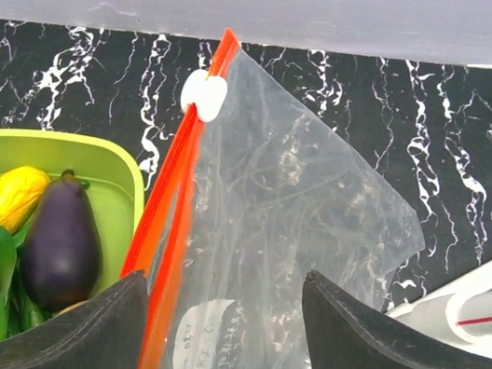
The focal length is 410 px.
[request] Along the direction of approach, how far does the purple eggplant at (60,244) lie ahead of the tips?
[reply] 15.0 cm.
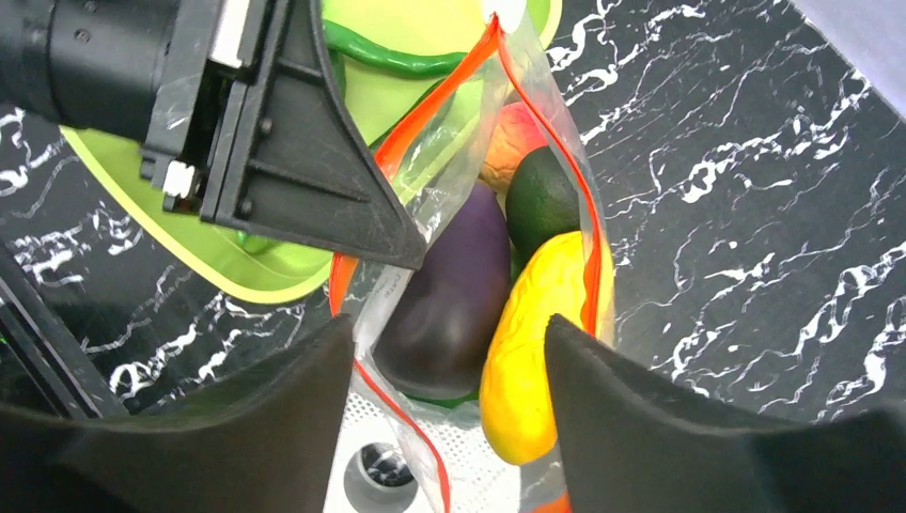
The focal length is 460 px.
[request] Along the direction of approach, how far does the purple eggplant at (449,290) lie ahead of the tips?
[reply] 4.2 cm.
